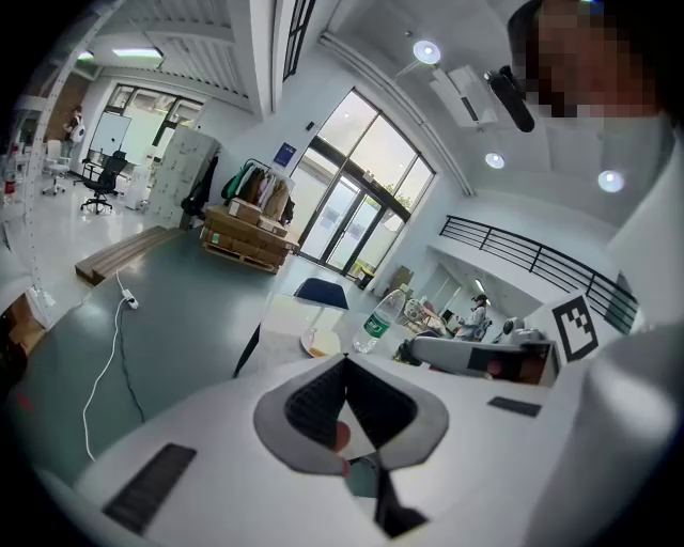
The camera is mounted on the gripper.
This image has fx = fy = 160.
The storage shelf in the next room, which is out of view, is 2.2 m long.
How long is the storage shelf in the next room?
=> The storage shelf in the next room is 2.2 m long.
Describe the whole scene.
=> This is a wide, fisheye view of a bright, high-ceilinged workspace with tall glass doors and a railing along an upper level. A white table with a plate and a clear bottle with a green label stands beyond the gripper. Clothes on a rack, lockers and office chairs can be seen further back.
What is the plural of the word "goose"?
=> The plural of "goose" is "geese".
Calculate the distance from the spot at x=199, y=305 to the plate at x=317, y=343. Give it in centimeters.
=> Just about 136 cm.
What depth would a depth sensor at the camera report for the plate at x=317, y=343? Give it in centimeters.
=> Roughly 55 cm from the viewpoint.
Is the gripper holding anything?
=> Nothing that can be clearly seen.
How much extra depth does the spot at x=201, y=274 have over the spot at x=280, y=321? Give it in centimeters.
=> 95 cm, approximately.
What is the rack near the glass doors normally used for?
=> It is used for hanging up clothes.
